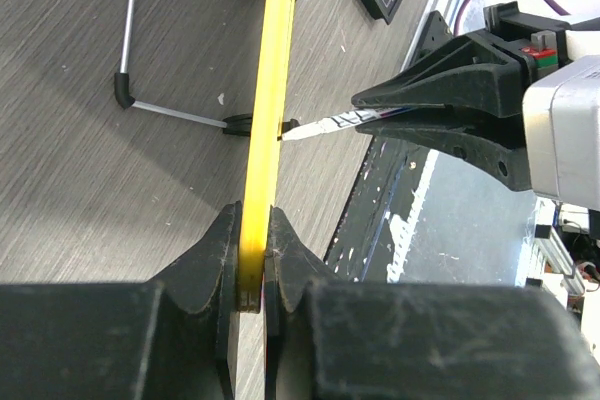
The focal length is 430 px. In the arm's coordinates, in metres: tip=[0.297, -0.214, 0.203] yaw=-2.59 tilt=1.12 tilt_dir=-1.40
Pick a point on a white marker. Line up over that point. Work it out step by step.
White marker: at (354, 117)
Going straight down, the gripper lands at: (83, 214)
Gap right in the image ≈ 0.130 m
Gap up in the image ≈ 0.062 m
Image right, in the arm's axes = (cos(yaw), sin(yaw)) = (cos(-2.59), sin(-2.59)) = (-0.852, -0.524)
Image up, in the arm's axes = (-sin(yaw), cos(yaw)) = (0.524, -0.852)
Move = gap right × image right + gap up × image up = 0.130 × (-0.852, -0.524) + 0.062 × (0.524, -0.852) = (-0.078, -0.121) m
Goal = tip + move = (0.297, -0.214) + (-0.078, -0.121) = (0.219, -0.335) m
Distance to move = √((-0.078)² + (-0.121)²) = 0.144 m
Lined up to begin with (within 0.02 m)? 0.144 ≥ 0.02, so no
